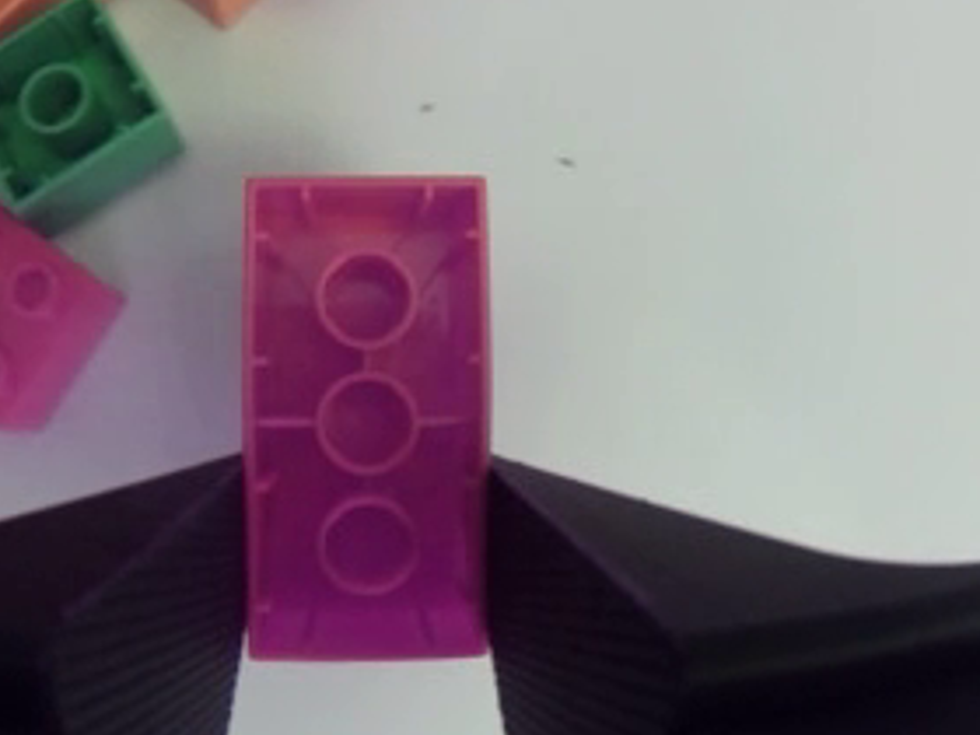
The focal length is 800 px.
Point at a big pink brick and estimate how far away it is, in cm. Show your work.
Pixel: (365, 358)
Opposite edges: (367, 180), (367, 659)
Size in pixels = 659 − 180 = 479 px
True size ≈ 6.3 cm
Depth = focal length × true size ÷ size in pixels = 800 × 6.3 ÷ 479 = 10.5 cm
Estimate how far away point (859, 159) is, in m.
0.16
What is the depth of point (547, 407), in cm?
14.2
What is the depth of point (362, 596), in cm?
9.7
